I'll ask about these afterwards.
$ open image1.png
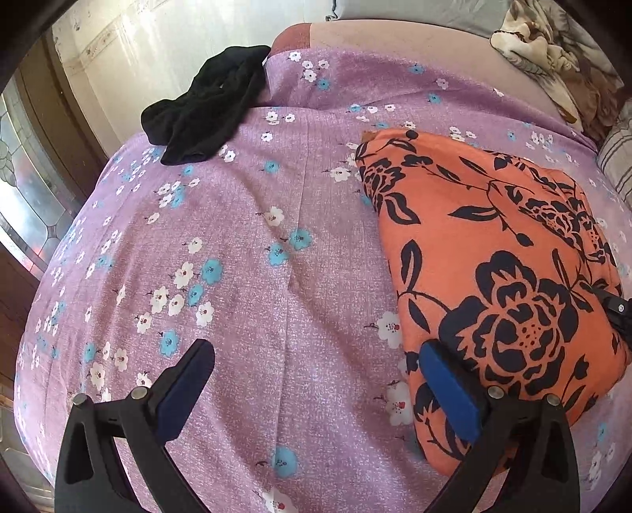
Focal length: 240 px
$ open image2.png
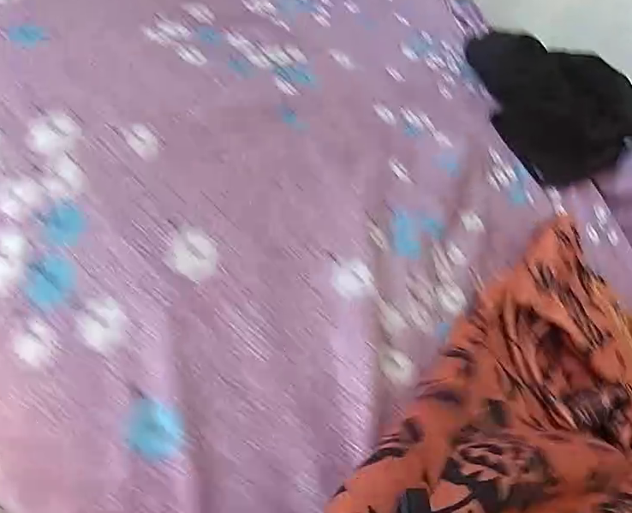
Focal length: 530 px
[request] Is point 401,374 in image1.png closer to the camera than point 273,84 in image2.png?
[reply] yes
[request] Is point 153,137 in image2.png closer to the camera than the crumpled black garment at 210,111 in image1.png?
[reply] yes
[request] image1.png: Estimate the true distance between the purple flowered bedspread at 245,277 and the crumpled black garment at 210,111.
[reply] around 34.2 centimetres
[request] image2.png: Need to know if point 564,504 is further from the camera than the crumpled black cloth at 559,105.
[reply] no
